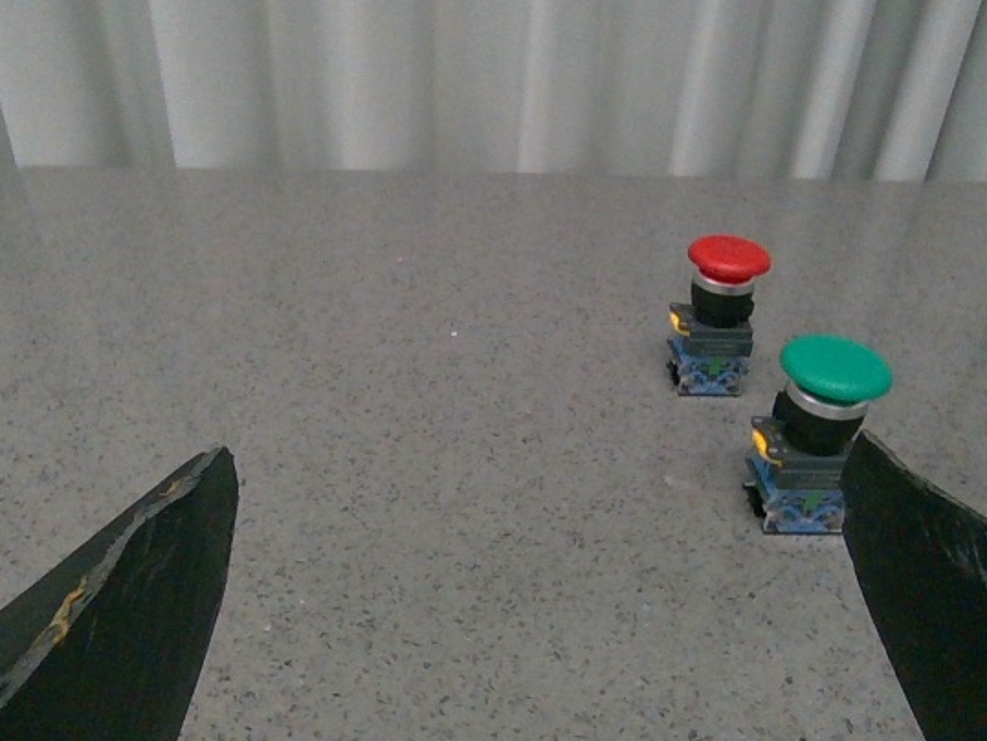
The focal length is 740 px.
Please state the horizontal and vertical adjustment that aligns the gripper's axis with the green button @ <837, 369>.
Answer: right by 13.0 cm, then down by 8.2 cm
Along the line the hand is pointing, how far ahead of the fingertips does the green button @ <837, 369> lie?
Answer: about 14.2 cm
